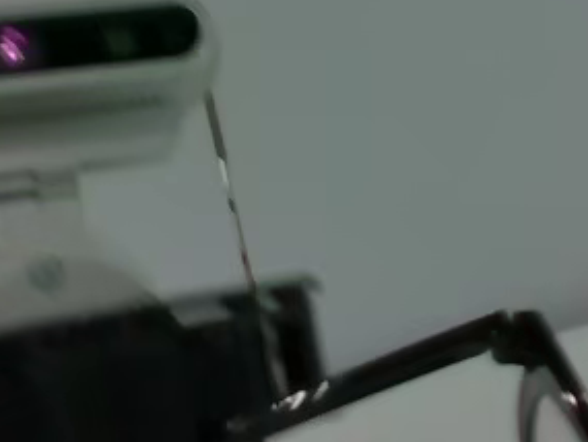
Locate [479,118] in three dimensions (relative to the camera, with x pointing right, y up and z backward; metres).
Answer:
(0.132, 0.073, -0.883)

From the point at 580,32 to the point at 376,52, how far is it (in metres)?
0.152

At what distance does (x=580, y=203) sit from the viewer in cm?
91.8

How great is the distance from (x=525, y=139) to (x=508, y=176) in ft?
0.097

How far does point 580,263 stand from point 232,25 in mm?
318

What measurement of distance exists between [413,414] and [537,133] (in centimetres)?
23.3

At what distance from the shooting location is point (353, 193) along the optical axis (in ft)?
2.878

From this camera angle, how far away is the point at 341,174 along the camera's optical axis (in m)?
0.871

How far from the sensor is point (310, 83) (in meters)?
0.848

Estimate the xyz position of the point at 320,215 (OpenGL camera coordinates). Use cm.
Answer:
(1.9, 0.4, -87.6)

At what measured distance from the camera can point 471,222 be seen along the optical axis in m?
0.904

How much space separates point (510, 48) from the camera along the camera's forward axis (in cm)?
87.3

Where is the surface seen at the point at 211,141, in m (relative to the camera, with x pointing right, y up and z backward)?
(-0.056, 0.054, -0.844)

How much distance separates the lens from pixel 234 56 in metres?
0.831

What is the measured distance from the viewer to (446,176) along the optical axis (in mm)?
890

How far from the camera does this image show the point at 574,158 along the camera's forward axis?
907mm
